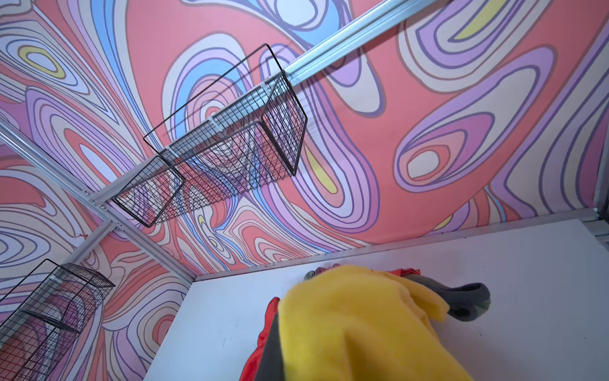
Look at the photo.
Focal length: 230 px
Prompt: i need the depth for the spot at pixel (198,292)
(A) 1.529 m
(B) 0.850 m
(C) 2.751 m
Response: (B)

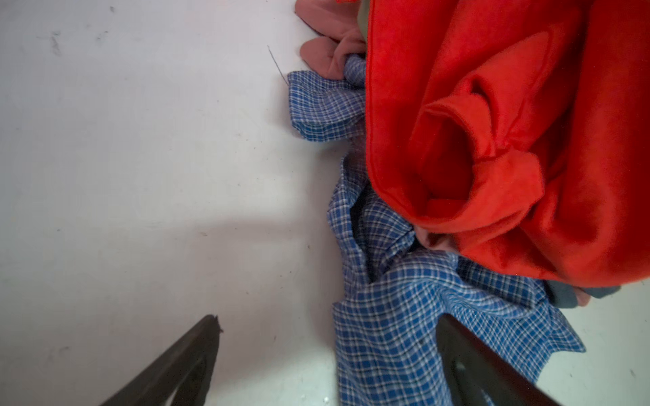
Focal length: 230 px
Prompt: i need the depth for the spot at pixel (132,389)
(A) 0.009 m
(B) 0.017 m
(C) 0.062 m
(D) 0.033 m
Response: (C)

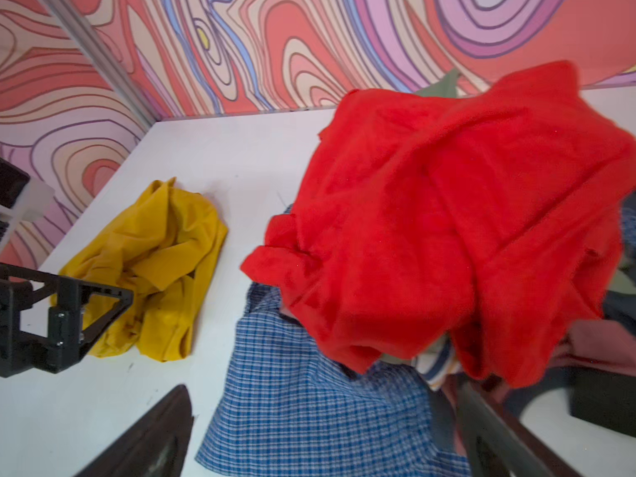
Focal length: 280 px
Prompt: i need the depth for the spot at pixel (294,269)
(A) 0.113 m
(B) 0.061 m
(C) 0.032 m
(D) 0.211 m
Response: (D)

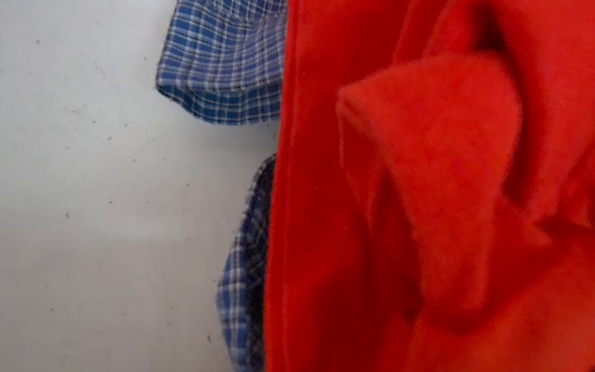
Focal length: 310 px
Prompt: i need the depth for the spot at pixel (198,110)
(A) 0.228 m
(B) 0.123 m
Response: (B)

